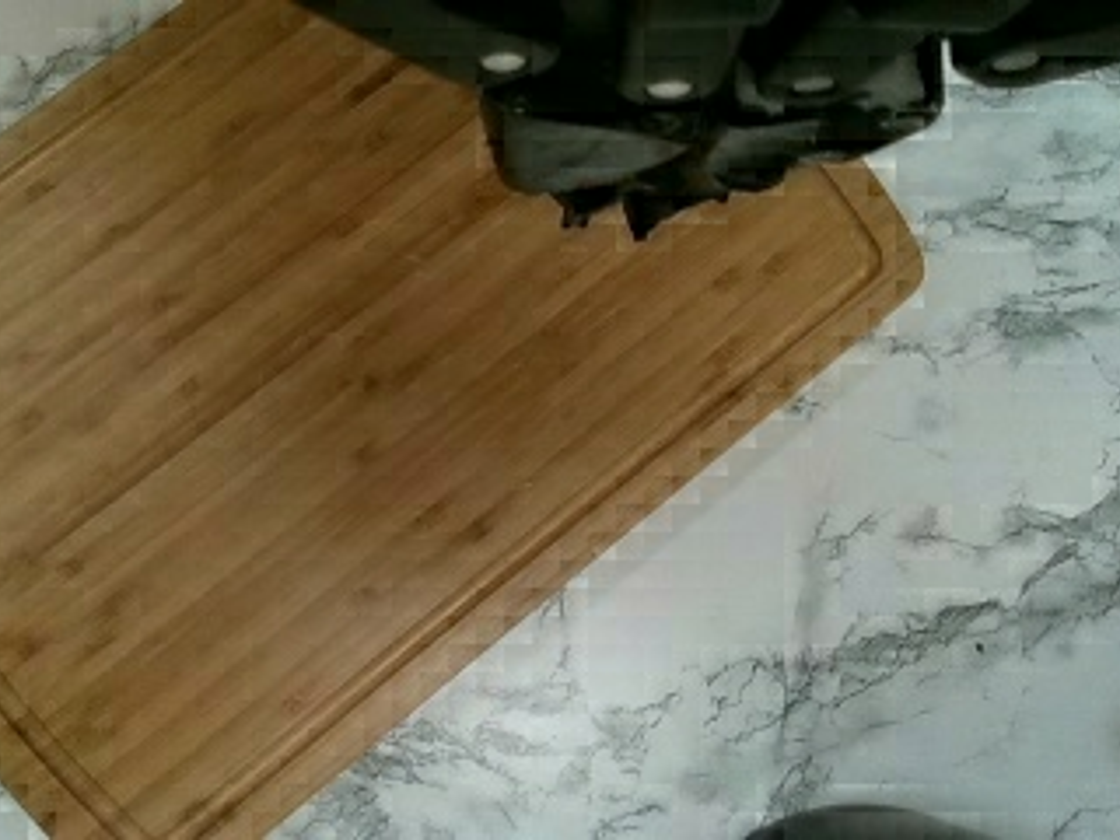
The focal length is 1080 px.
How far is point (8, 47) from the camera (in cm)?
48.0
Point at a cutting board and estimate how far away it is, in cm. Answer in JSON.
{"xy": [330, 456], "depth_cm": 42.7}
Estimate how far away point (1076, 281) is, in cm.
44.9
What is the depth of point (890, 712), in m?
0.419
